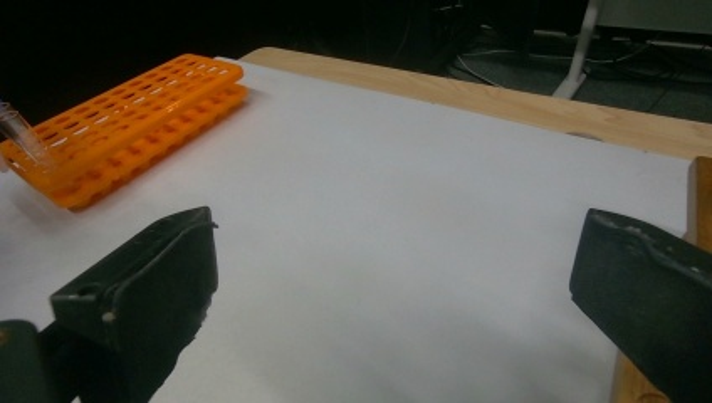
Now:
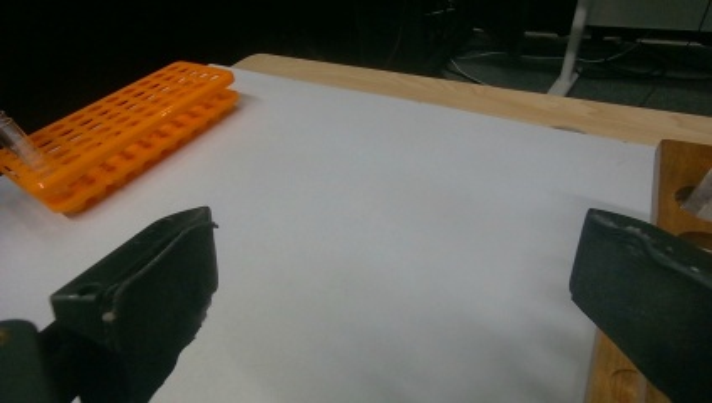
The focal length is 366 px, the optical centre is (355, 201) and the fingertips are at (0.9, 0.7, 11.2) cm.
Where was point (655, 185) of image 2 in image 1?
[691, 204]
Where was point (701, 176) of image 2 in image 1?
out of view
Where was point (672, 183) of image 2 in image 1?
[709, 204]
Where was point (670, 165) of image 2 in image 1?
[707, 184]
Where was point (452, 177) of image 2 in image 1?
[465, 182]
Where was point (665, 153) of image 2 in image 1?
[702, 171]
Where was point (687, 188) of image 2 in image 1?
out of view
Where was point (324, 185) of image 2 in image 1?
[333, 186]
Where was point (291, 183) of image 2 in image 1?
[299, 184]
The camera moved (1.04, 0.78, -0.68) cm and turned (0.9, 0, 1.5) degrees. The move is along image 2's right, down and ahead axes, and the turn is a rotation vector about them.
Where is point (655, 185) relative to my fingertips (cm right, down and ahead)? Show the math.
Match in image 1: (691, 204)
Lens distortion: small
Corrected for the turn = (691, 204) rotated by (-0.9, 0, -1.5) degrees = (691, 201)
Disparity in x = 691 - 655 = 36 px
Pixels from centre = 691 - 355 = 336 px
Depth = (focal length * move right - pixels from centre * move ahead) / disparity = (366 * 1.04 - 336 * (-0.68)) / 36 = (380.64 - (-228.48)) / 36 = 609.12 / 36 = 16.9 cm
Right of the camera ~ 14.0 cm
Down from the camera ~ -0.7 cm
Offset = (right, down, depth) - fingertips = (14.0, -0.7, 16.9) - (0.9, 0.7, 11.2) = (13.1, -1.4, 5.7) cm
Between the fingers? no
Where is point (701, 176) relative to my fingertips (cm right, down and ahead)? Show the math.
Match in image 1: out of view, so can't triangulate
Estimated depth ~ 16.3 cm
Right of the camera ~ 15.6 cm
Down from the camera ~ -1.1 cm
Offset = (right, down, depth) - fingertips = (15.6, -1.1, 16.3) - (0.9, 0.7, 11.2) = (14.7, -1.8, 5.1) cm
Between the fingers? no
